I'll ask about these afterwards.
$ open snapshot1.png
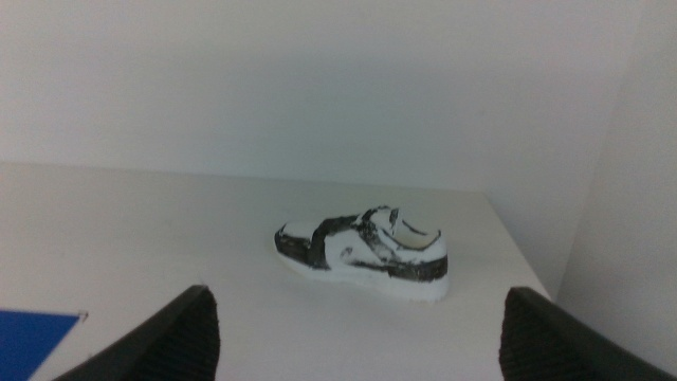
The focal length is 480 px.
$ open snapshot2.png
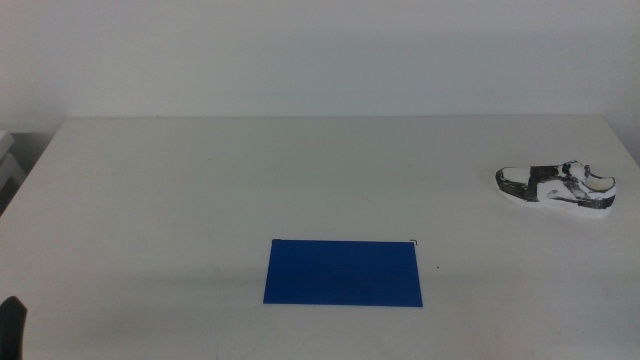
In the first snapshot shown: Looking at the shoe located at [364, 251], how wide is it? ~7.5 cm.
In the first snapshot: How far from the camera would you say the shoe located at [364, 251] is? ~42.2 cm.
